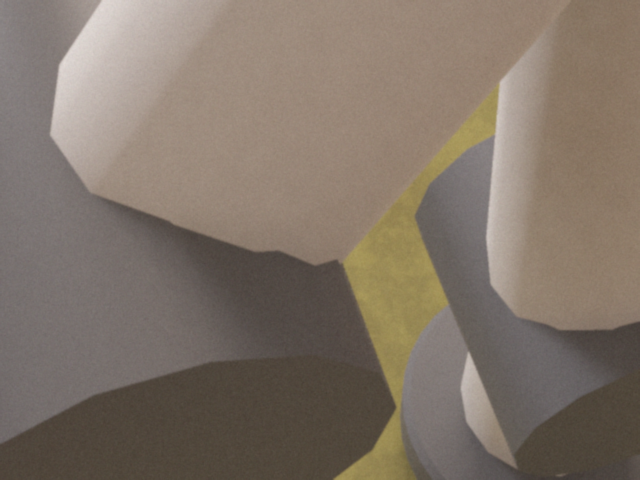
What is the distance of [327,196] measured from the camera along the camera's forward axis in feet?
0.876

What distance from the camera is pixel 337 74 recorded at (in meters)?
0.247

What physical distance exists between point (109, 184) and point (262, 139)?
37 mm

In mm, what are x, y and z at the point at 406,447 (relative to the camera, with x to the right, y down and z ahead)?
(44, 106, 635)

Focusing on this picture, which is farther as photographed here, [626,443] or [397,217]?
[397,217]

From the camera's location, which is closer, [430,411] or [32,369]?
[32,369]

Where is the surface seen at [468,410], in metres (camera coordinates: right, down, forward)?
(0.073, 0.084, 0.607)

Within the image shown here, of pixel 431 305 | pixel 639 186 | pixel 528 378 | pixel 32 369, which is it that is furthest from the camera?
pixel 431 305

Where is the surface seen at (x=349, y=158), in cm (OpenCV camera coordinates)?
(0.6, -1.7, 26.1)

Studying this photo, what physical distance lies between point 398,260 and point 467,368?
0.121 meters

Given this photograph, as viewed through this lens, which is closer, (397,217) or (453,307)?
(453,307)

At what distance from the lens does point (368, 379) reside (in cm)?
28.1

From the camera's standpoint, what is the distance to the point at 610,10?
1.032ft

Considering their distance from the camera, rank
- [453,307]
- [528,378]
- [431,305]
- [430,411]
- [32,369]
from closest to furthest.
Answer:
1. [32,369]
2. [528,378]
3. [453,307]
4. [430,411]
5. [431,305]

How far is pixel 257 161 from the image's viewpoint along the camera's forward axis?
25.8 cm

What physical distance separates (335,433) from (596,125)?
123mm

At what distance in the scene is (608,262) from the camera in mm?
420

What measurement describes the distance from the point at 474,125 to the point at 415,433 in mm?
220

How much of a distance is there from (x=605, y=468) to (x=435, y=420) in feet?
0.280

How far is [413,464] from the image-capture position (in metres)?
0.629

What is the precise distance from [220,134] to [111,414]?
62mm

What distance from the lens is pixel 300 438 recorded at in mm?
298

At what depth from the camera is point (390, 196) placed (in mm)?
285
